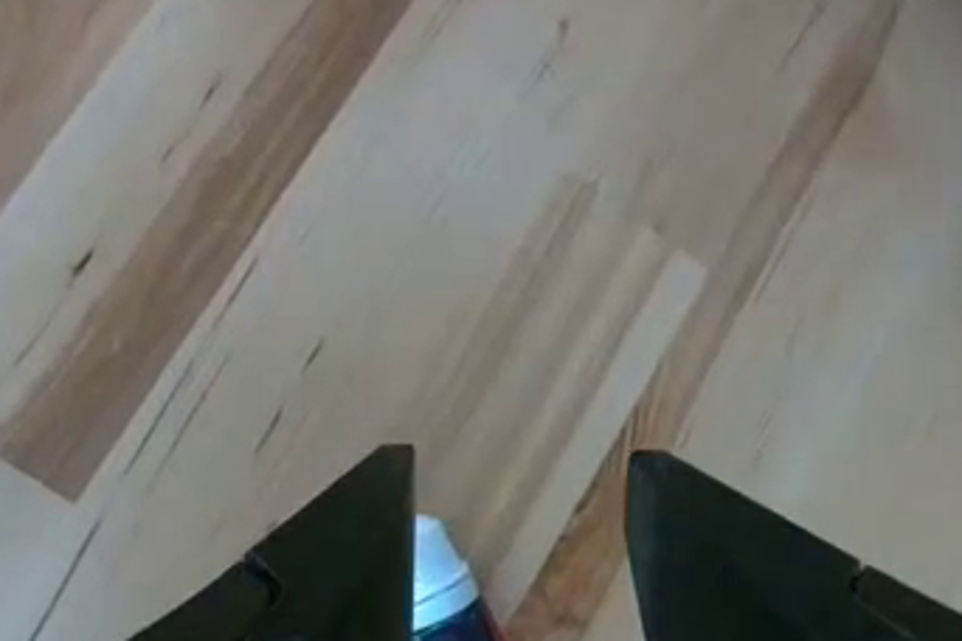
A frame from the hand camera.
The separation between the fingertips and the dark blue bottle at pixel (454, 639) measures 7.7 cm.
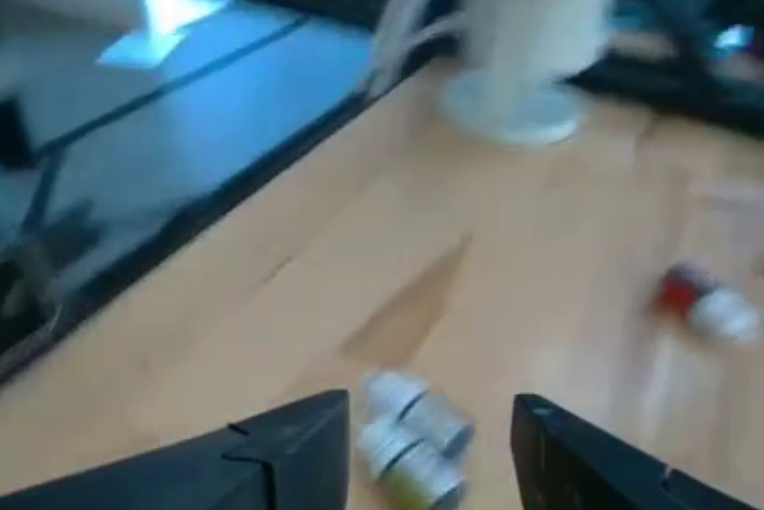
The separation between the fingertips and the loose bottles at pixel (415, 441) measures 10.7 cm.
